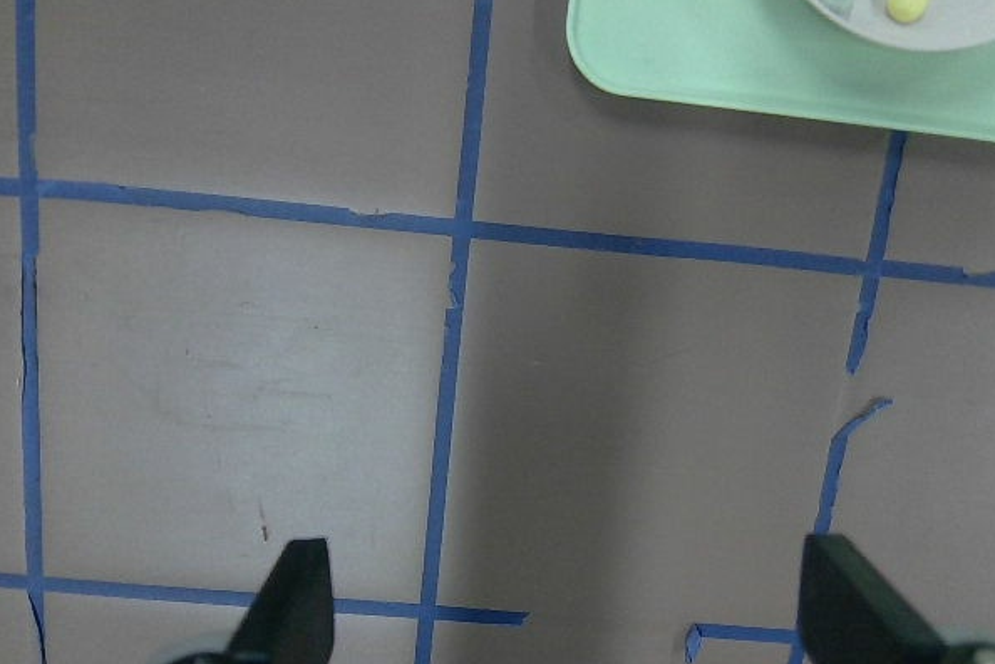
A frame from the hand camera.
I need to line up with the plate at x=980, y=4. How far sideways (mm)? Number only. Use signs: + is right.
235
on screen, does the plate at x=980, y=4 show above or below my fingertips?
Above
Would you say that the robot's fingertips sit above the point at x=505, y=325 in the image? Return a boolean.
False
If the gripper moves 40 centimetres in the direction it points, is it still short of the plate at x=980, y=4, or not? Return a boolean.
False
